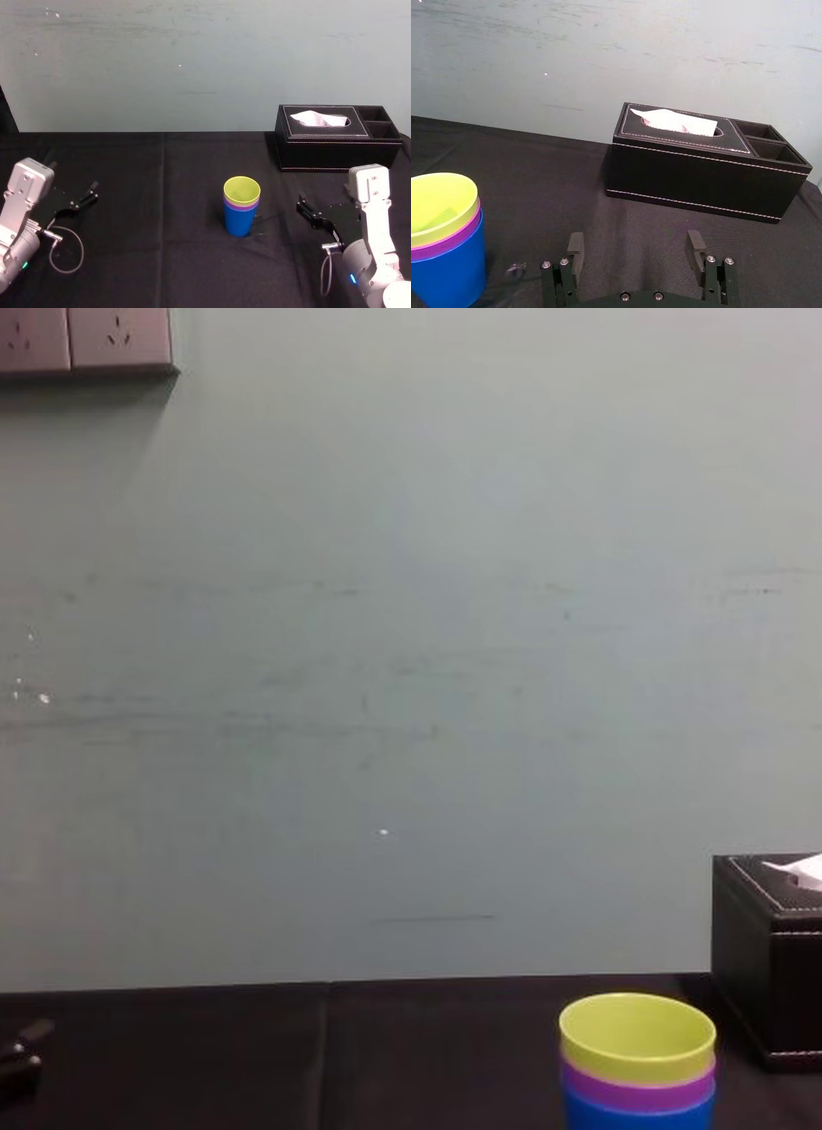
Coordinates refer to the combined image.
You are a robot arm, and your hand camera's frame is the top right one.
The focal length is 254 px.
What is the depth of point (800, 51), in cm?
58.2
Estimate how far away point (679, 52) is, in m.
0.616
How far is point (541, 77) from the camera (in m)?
0.696
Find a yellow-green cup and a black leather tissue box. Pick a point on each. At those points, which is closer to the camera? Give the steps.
Yellow-green cup: pixel (440, 199), depth: about 19.8 cm
Black leather tissue box: pixel (703, 164), depth: about 30.8 cm
Compare the depths: 19.8 < 30.8
Answer: yellow-green cup
